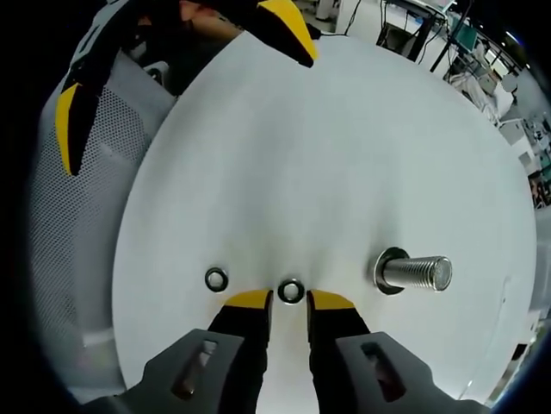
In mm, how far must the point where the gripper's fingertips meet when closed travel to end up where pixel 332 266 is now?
39

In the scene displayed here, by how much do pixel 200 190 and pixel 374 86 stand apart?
0.245 metres

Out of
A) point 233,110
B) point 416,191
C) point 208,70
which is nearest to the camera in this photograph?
point 416,191

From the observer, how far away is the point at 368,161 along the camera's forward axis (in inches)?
5.81

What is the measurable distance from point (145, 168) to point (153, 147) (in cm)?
2.6

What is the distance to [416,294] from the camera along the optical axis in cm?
11.7

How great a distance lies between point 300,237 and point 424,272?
0.087m

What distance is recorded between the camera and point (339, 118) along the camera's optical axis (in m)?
0.160

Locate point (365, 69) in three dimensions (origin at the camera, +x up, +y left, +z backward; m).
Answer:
(0.211, -0.124, -0.191)

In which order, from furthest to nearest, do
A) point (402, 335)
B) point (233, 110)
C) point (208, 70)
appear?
point (208, 70) → point (233, 110) → point (402, 335)

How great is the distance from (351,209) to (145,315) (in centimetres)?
20.7

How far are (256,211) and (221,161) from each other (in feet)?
0.182

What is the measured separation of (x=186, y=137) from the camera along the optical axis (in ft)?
0.515

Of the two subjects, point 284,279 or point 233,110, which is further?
point 233,110

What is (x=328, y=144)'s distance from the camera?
152 mm

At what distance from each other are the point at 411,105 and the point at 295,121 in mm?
177

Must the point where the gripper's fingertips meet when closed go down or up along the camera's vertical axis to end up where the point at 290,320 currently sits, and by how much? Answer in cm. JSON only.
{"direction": "down", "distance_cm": 1.8}

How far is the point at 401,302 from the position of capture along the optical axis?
0.116 m

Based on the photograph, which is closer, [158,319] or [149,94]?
[158,319]

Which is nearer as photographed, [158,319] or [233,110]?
[158,319]

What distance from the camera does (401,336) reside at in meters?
0.107

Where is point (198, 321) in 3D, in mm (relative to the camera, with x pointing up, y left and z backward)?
(-87, 67, -115)

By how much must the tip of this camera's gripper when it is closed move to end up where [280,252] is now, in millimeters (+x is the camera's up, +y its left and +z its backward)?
(32, 6, -4)

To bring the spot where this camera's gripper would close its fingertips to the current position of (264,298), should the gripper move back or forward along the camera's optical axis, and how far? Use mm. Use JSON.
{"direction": "back", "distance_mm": 36}

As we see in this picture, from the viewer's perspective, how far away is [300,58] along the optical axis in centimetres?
6.7

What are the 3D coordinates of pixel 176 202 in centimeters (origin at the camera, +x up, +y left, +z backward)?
(0.8, 9.1, -13.9)

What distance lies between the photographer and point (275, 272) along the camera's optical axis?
125 mm
